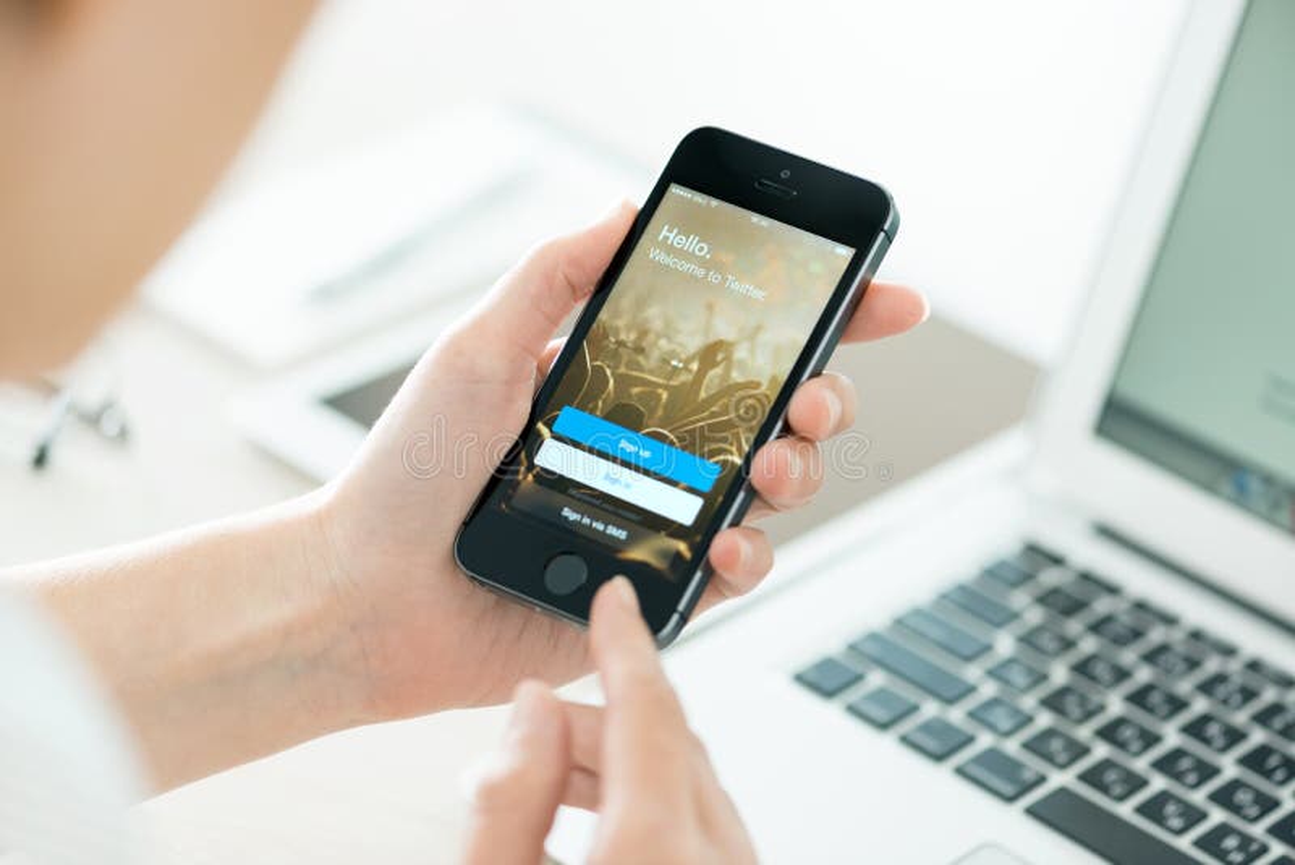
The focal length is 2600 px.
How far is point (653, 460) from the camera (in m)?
0.58
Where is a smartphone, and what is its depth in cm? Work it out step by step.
Pixel: (679, 381)
Edge pixels: (533, 605), (815, 162)
Size in pixels = √((815 − 533)² + (605 − 162)²) = 525 px
Actual size ≈ 11.8 cm
Depth = focal length × actual size / size in pixels = 2600 × 11.8 / 525 = 58.4 cm
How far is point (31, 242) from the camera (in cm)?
41.9
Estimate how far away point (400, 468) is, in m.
0.59
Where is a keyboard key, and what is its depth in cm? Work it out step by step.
Pixel: (912, 668)
Edge pixels: (855, 640), (965, 695)
Size in pixels = √((965 − 855)² + (695 − 640)²) = 123 px
Actual size ≈ 3.0 cm
Depth = focal length × actual size / size in pixels = 2600 × 3.0 / 123 = 63.4 cm
